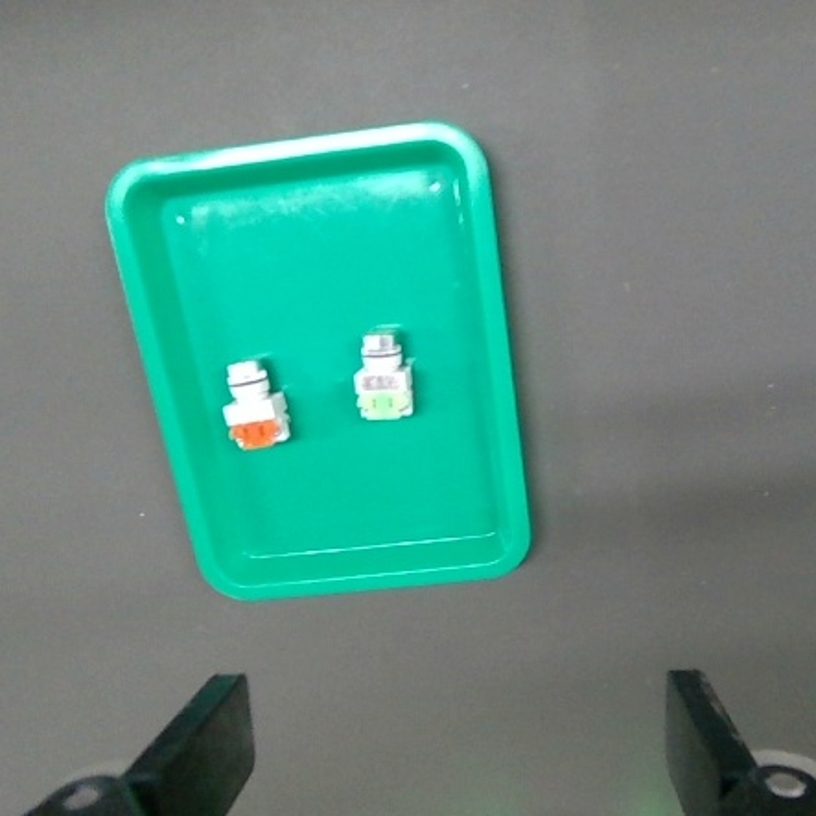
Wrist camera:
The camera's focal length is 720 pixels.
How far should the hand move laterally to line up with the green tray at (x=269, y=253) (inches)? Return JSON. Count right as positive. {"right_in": -6.4}
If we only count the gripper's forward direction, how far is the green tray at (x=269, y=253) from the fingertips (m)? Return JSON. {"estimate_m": 0.369}
